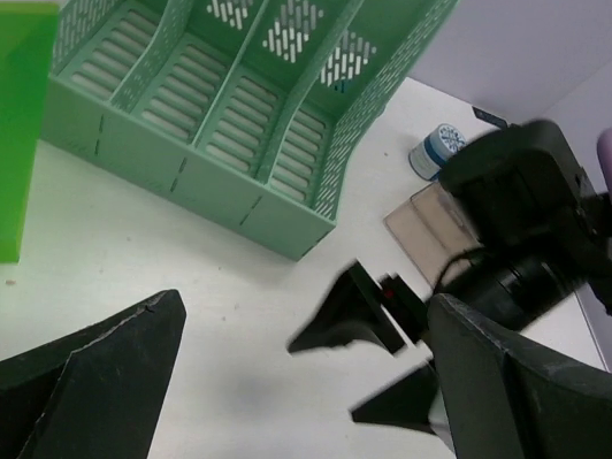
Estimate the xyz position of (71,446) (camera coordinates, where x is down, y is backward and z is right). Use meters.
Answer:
(0.042, -0.085, -0.045)

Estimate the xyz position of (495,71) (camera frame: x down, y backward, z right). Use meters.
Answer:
(-0.308, -0.883, 0.371)

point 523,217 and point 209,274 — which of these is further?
point 209,274

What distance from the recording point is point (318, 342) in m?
0.315

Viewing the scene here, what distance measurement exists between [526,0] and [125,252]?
0.745 m

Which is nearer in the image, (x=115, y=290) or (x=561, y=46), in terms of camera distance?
(x=115, y=290)

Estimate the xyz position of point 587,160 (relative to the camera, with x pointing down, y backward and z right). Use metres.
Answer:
(-0.139, -0.889, 0.565)

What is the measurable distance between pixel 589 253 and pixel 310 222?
27.4cm

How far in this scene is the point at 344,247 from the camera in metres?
0.582

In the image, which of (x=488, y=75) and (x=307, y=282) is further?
(x=488, y=75)

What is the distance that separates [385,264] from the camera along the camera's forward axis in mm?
604

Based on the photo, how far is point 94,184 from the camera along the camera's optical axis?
46.3 cm

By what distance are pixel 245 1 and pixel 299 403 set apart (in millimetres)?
479

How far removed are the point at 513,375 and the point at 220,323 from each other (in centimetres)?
39.7

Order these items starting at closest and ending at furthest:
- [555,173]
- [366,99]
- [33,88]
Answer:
[555,173]
[33,88]
[366,99]

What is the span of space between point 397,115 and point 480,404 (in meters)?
0.741

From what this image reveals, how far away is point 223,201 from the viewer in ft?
1.565

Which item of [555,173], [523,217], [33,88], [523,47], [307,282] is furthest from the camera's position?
[523,47]

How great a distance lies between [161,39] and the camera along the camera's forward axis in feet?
1.658

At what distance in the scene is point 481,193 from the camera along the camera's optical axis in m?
0.261

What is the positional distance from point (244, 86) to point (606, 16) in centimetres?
66.3

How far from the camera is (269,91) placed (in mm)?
652

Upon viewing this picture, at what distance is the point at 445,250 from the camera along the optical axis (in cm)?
67.7
